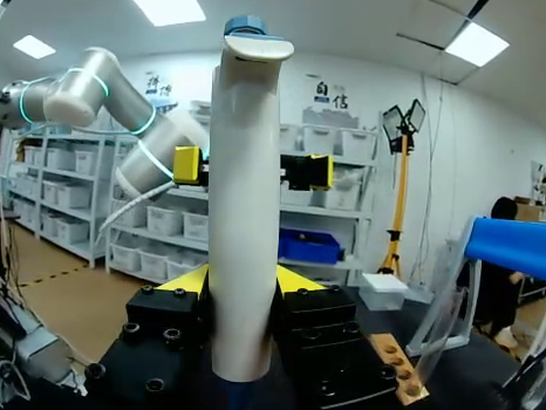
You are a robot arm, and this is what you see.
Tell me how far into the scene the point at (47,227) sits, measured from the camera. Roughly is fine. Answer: 83 inches
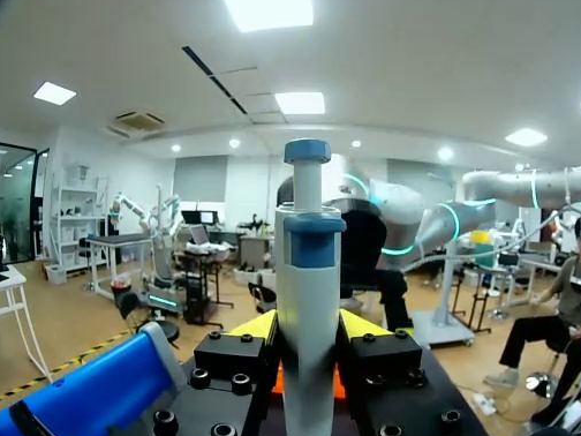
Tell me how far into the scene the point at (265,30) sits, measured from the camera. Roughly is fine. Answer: 62 inches
